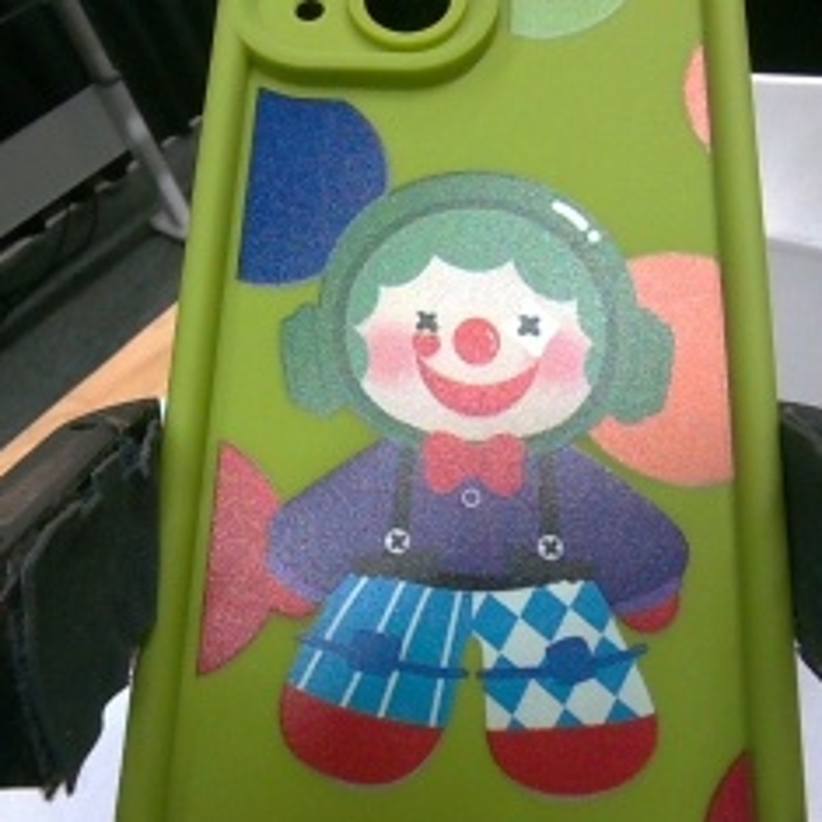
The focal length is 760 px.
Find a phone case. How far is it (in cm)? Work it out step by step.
Location: (466, 655)
Endpoints: (169, 419), (774, 419)
Size in pixels = 774 − 169 = 605 px
Physical size ≈ 6.8 cm
Distance = focal length × physical size / size in pixels = 760 × 6.8 / 605 = 8.5 cm
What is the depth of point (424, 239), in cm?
9.3
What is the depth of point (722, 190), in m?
0.092
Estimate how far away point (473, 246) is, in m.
0.092
